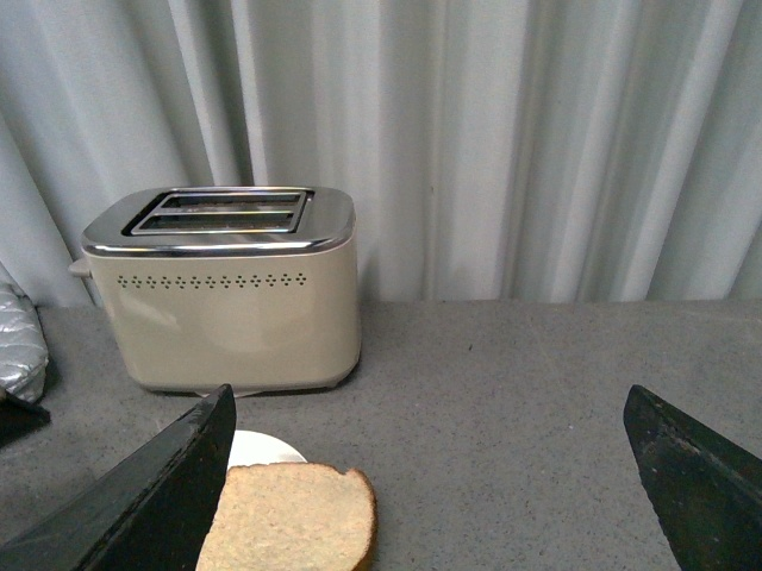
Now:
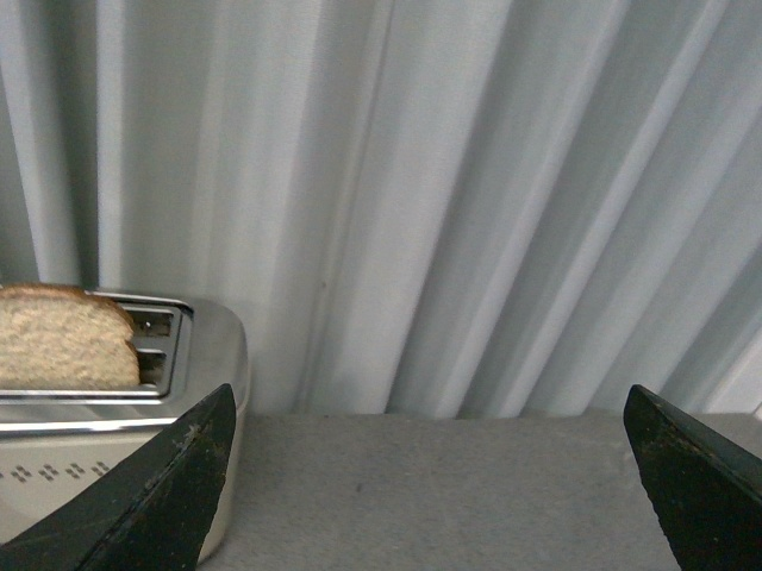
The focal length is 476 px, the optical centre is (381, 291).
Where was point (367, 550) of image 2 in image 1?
[474, 386]
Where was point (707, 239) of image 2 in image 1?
out of view
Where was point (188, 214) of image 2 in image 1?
[313, 136]
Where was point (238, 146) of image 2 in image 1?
[341, 67]
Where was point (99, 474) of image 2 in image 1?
[255, 285]
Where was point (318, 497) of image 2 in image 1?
[434, 352]
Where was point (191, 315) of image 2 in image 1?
[313, 194]
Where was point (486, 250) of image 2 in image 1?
[575, 123]
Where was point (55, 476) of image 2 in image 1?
[229, 286]
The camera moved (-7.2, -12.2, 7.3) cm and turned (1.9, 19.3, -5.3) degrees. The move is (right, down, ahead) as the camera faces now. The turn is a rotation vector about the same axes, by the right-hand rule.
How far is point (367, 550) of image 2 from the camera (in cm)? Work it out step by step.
In image 1: (474, 386)
Lens distortion: small
With the camera's turn undone = (474, 386) rotated by (-1.9, -19.3, 5.3) degrees = (302, 403)
Parallax in y = 403 − 550 = -147 px
Pixels from centre = 403 − 291 = 112 px
Depth = (focal length × move down − pixels from centre × move ahead) / parallax = (476 × (-12.2) − 112 × 7.3) / (-147) = (-5807.2 − 817.6) / (-147) = -6624.8 / (-147) = 45.1 cm
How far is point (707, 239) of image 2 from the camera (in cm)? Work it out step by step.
In image 1: out of view, so can't triangulate
Depth by eye ≈ 63.6 cm
